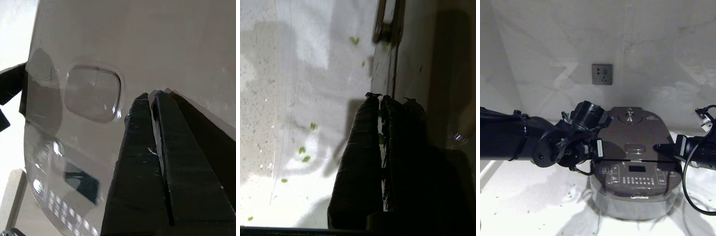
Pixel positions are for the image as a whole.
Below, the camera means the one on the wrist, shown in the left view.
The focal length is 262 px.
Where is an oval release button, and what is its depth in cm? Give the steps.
Location: (93, 93)
Opposite edges: (90, 120), (95, 65)
Size in the image = √((95 − 90)² + (120 − 65)²) = 55 px
True size ≈ 4.2 cm
Distance = focal length × true size / size in the image = 262 × 4.2 / 55 = 20.0 cm
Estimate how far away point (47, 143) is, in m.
0.241
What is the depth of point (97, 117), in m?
0.194
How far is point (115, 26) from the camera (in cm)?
18.5
